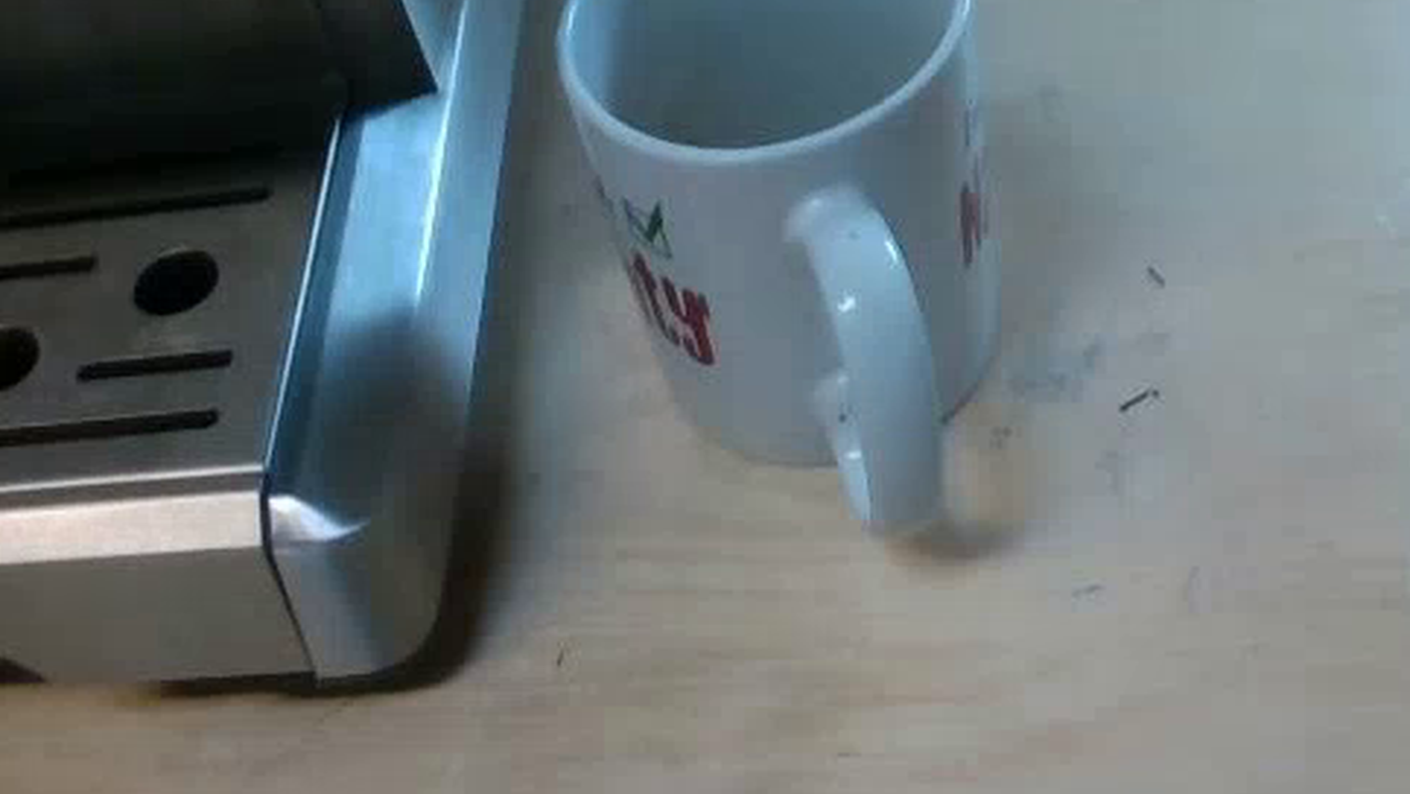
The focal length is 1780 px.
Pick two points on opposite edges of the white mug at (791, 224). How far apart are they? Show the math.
True span ≈ 8.1 cm
Edges: (613, 244), (993, 203)
Span in the image = √((993 − 613)² + (244 − 203)²) = 382 px
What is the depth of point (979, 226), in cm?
38.1
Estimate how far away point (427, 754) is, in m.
0.383
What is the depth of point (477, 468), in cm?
42.4
